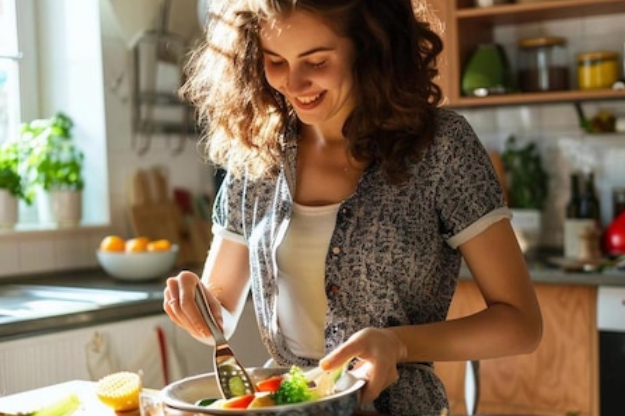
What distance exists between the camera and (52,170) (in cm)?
293

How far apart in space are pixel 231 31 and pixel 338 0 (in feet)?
0.75

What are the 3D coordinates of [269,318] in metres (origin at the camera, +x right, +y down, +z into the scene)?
(-0.07, 0.18, 1.56)

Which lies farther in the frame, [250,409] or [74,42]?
[74,42]

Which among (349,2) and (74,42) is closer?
(349,2)

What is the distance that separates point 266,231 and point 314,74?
302 millimetres

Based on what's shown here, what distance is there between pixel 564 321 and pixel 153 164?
1473mm

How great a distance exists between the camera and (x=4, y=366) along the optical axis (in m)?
2.19

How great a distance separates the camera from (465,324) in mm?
1363

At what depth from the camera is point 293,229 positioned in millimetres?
1544

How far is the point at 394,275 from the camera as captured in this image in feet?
4.80

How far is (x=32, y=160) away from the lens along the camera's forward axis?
292 centimetres

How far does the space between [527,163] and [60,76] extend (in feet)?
5.28

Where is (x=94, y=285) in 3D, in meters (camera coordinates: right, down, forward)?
(-0.63, 0.22, 2.78)

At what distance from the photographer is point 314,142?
162 centimetres

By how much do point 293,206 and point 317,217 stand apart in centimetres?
5

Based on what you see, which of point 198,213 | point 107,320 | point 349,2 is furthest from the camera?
point 198,213

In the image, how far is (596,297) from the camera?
2.65 metres

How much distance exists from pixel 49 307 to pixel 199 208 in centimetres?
99

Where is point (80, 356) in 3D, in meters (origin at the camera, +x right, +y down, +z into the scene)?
(-0.57, 0.36, 2.34)

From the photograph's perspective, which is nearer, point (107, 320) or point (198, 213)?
point (107, 320)

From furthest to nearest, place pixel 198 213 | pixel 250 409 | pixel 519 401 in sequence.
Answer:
1. pixel 198 213
2. pixel 519 401
3. pixel 250 409

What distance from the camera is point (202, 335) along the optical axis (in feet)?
4.67
